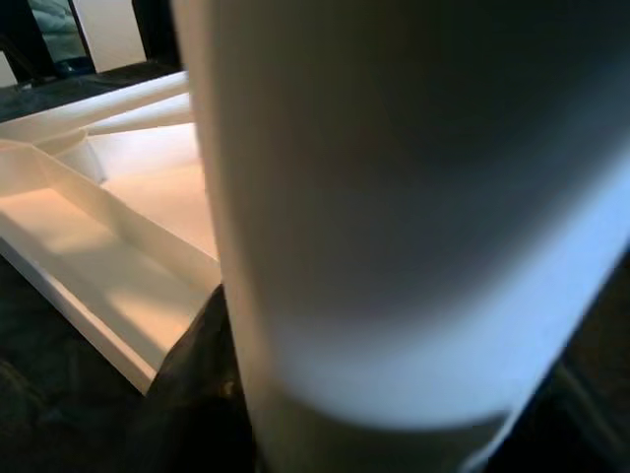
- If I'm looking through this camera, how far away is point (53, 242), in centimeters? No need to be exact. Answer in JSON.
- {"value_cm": 22}
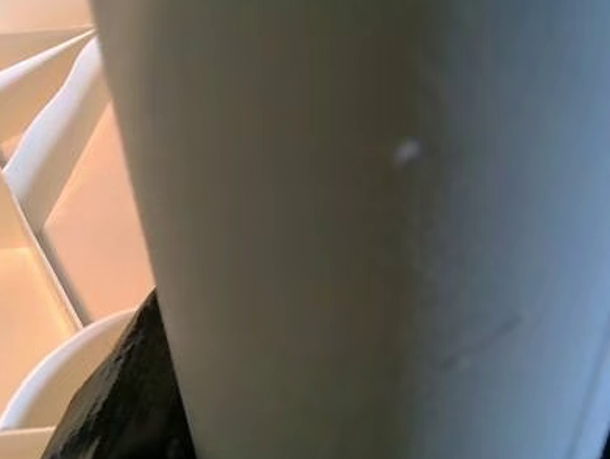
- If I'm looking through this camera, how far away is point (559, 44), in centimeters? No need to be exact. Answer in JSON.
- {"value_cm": 4}
